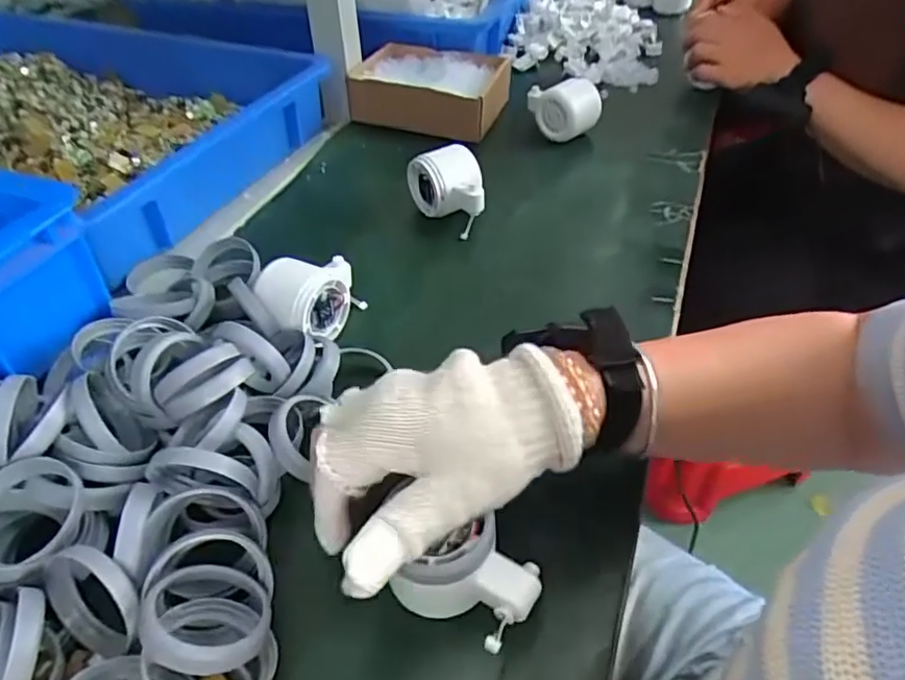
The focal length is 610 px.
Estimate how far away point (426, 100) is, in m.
0.71
